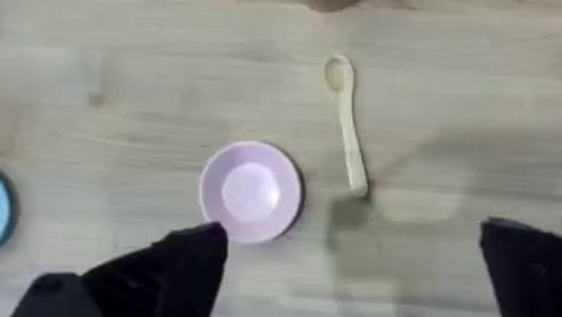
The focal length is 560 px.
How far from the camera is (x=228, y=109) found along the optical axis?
0.450 m

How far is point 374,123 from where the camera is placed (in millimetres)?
427

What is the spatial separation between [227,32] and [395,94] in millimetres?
140

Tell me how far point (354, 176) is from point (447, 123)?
3.22 inches

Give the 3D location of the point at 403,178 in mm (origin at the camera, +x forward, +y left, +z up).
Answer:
(422, -94, -15)

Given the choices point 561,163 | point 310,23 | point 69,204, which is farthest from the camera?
point 69,204

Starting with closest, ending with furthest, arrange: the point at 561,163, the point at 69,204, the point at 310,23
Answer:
the point at 561,163, the point at 310,23, the point at 69,204

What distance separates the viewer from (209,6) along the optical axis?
455mm

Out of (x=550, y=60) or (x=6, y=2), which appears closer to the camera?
(x=550, y=60)

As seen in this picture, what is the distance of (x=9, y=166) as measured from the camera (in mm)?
485

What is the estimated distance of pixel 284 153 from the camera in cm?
43.4

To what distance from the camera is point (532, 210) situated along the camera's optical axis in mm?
402

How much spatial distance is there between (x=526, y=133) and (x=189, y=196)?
26.5 cm

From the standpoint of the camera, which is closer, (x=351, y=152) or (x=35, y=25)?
(x=351, y=152)

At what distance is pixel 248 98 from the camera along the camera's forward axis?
44.7 cm

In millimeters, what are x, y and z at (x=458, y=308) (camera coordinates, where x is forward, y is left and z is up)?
(411, -136, -115)

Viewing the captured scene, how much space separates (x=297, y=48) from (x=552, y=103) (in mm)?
197

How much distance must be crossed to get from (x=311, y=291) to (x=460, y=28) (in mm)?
232

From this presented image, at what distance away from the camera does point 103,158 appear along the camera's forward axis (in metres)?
0.470

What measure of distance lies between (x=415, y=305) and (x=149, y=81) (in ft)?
0.896

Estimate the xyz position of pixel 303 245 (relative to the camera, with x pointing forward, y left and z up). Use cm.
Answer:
(43.6, -1.8, -6.8)

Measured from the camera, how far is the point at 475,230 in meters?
0.410

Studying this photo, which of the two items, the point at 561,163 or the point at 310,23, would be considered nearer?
the point at 561,163
